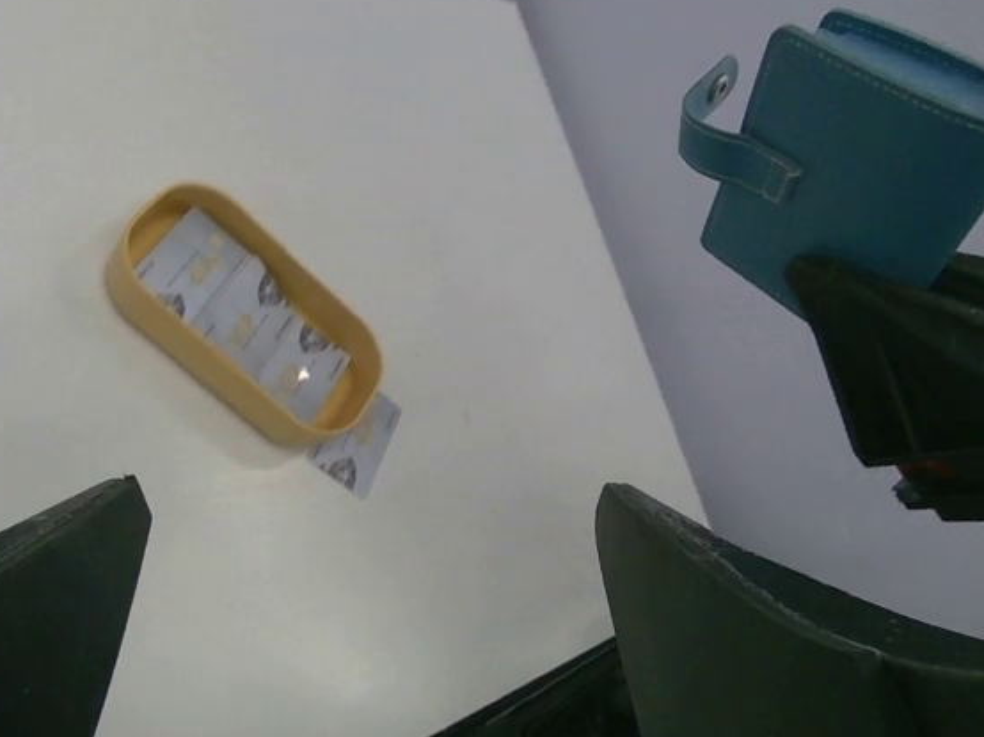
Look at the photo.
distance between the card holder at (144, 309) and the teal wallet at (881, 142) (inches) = 14.9
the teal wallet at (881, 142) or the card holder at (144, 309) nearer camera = teal wallet
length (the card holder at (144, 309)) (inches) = 7.6
